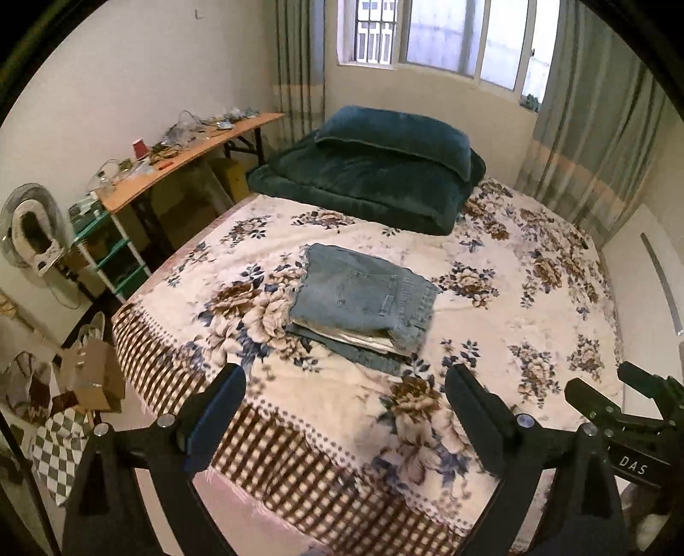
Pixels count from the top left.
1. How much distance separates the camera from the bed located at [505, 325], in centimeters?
70.5 cm.
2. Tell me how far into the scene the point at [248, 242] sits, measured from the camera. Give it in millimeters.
891 mm.
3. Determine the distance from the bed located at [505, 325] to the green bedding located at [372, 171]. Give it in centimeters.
73.0 cm.
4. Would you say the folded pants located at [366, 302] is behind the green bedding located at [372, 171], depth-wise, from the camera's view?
Nope.
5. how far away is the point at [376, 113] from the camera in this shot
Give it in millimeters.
1017 mm.
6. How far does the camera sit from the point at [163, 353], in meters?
0.608 m.
